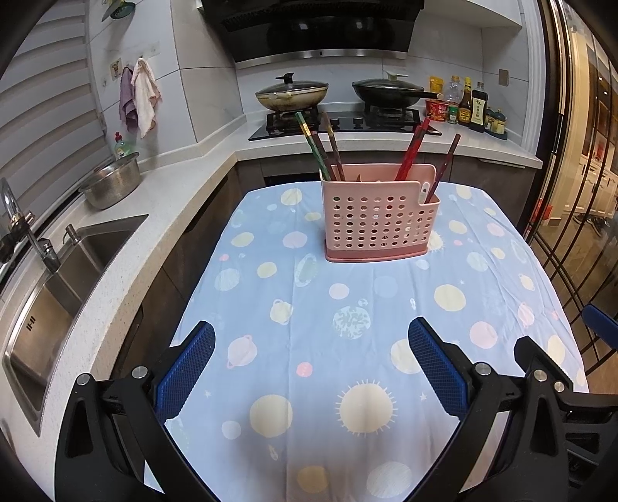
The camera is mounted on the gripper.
The camera sees the pink perforated utensil basket @ (377, 220) at a depth of 33.7 cm.
In camera coordinates, the steel bowl @ (112, 182) has a depth of 56.2 cm.
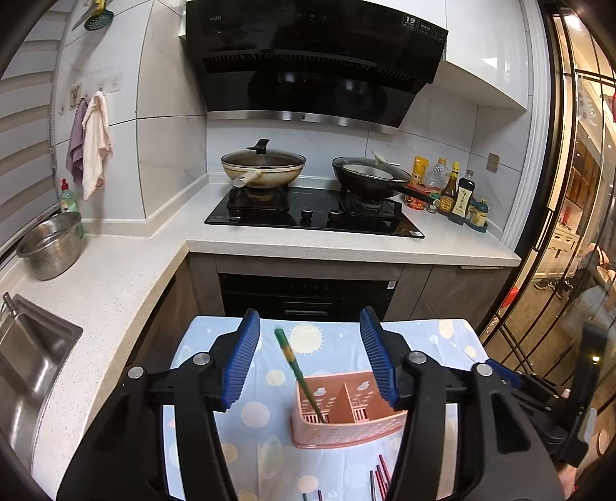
The camera sees the black hob @ (316, 216) at a depth of 82.9 cm.
In camera coordinates, the green chopstick @ (298, 376) has a depth of 22.4 cm.
